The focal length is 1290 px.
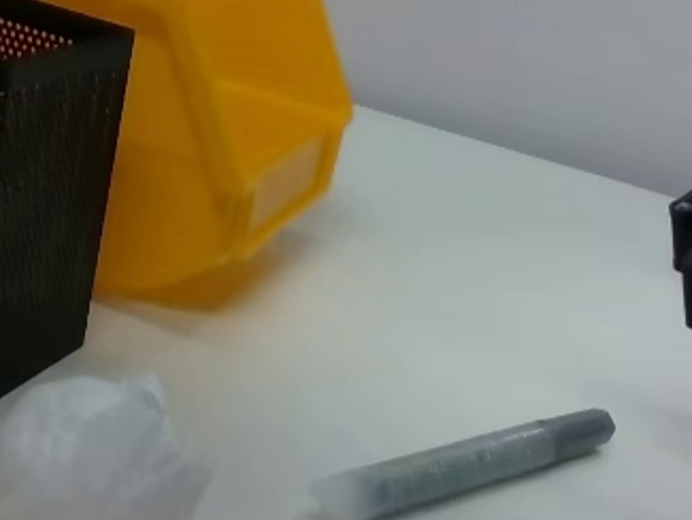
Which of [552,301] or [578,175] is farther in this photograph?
[578,175]

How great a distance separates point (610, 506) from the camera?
41.9 centimetres

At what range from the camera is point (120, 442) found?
11.56 inches

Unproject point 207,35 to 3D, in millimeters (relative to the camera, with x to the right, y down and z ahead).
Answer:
(-60, -98, 562)

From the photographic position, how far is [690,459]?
466 millimetres

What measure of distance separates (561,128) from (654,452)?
428 mm

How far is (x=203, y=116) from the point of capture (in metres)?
0.433

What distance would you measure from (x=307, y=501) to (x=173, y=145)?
0.447 feet

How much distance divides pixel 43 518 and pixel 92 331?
0.526 ft

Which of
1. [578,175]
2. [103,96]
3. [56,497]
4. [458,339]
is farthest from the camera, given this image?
[578,175]

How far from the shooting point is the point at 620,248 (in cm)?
68.8

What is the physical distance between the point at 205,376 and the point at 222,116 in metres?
0.088

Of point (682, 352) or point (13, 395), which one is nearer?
point (13, 395)

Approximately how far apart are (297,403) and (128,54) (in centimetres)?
12.8

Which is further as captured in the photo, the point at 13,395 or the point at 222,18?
the point at 222,18

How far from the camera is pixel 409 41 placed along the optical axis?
0.866 meters

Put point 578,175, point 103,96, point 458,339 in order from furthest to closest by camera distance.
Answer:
point 578,175 > point 458,339 > point 103,96

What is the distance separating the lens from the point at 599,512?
412 mm

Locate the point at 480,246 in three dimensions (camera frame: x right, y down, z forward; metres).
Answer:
(0.064, -0.007, 0.639)

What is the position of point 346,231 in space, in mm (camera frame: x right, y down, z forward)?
(0, -14, 615)

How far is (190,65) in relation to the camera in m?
0.427

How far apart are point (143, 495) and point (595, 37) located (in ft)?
2.013

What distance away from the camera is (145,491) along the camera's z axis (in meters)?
0.296
